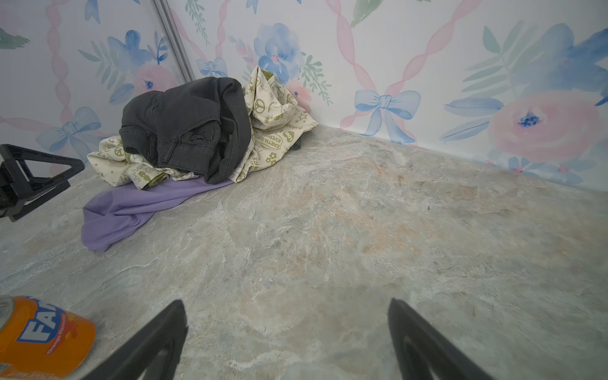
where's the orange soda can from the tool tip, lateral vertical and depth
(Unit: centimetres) Left by 26.5 cm, down by 15.7 cm and forward by 8.1 cm
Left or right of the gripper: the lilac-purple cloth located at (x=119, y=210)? Left
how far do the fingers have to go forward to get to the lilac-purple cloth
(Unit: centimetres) About 28.4 cm
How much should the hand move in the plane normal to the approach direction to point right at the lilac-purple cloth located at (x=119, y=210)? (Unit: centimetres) Left by 31.4 cm and down by 12.6 cm
